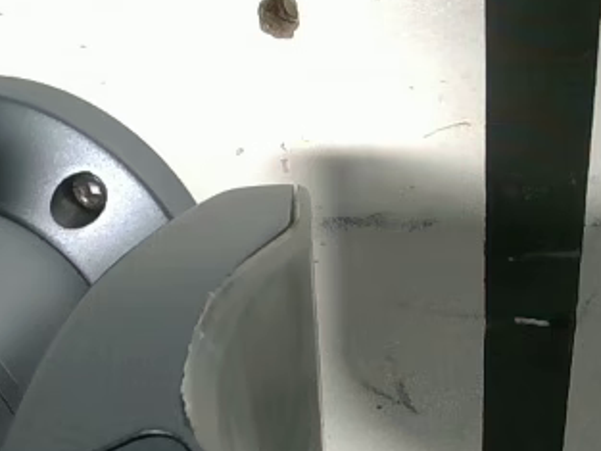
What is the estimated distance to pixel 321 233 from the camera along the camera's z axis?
0.572ft

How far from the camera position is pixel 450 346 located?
0.588ft

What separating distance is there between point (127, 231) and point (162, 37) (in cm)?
4.4

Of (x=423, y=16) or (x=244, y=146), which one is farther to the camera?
(x=244, y=146)

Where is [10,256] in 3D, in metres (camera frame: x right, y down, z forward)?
(-0.063, 0.007, 0.162)

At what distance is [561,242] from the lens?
15.7 cm

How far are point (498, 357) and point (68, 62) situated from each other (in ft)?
0.397

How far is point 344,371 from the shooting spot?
0.635ft

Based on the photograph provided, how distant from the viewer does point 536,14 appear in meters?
0.136

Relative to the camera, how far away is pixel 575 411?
0.178 meters

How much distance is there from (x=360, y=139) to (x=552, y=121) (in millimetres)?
39

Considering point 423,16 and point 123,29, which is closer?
point 423,16

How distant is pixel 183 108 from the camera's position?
6.63 inches

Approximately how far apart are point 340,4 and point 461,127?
0.111ft

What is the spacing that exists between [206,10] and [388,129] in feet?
0.146

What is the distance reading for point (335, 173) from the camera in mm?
165

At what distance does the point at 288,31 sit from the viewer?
0.152 metres

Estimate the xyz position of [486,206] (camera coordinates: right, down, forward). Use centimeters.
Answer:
(3.9, -0.4, 15.8)

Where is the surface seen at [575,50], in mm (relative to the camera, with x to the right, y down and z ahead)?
(50, -32, 137)

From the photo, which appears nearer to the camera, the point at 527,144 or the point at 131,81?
the point at 527,144

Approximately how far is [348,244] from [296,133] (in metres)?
0.029
